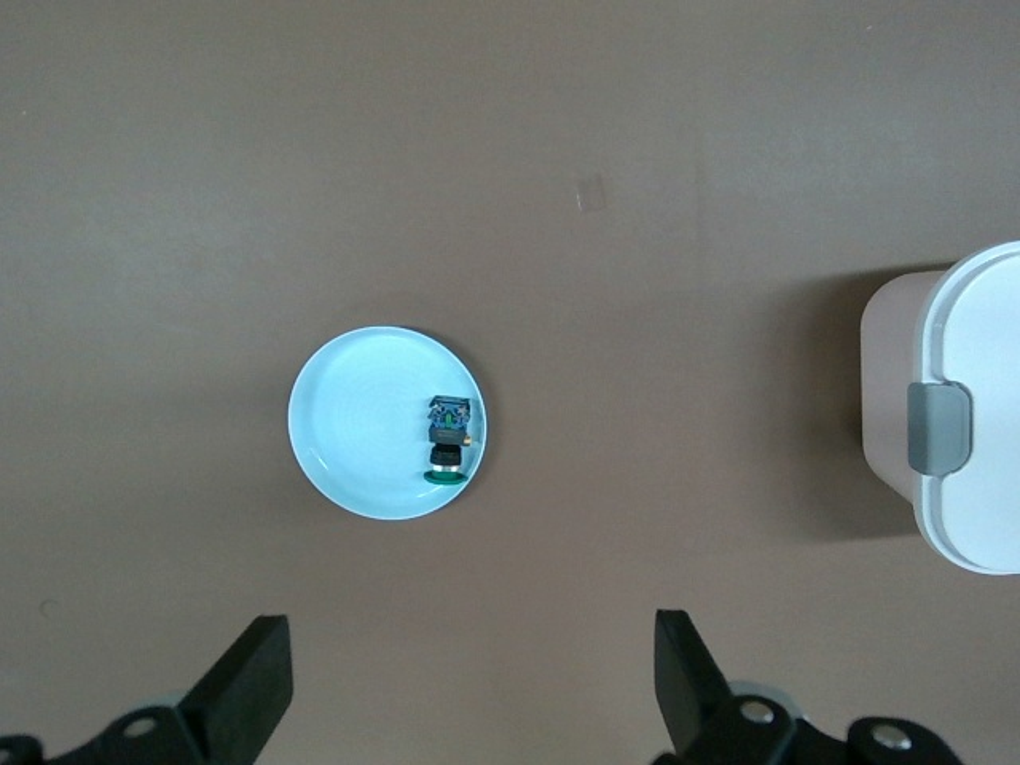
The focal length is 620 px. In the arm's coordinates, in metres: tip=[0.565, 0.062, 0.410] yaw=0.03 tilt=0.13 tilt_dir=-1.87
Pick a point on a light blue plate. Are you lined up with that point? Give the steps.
Light blue plate: at (362, 394)
Where the gripper would land: (522, 364)
Error right in the image: about -0.149 m
Error up in the image: about -0.026 m
Image right, in the arm's axes = (cos(yaw), sin(yaw)) = (cos(0.03), sin(0.03)) = (1.000, 0.030)
Image up, in the arm's axes = (-sin(yaw), cos(yaw)) = (-0.030, 1.000)
Move = error right * image right + error up * image up = -0.149 * (1.000, 0.030) + (-0.026) * (-0.030, 1.000) = (-0.148, -0.030) m
Target = tip + move = (0.565, 0.062) + (-0.148, -0.030) = (0.417, 0.032) m
Length of the move = sqrt((-0.148)^2 + (-0.030)^2) = 0.151 m
Lined up (within 0.02 m)? 0.151 >= 0.02, so no
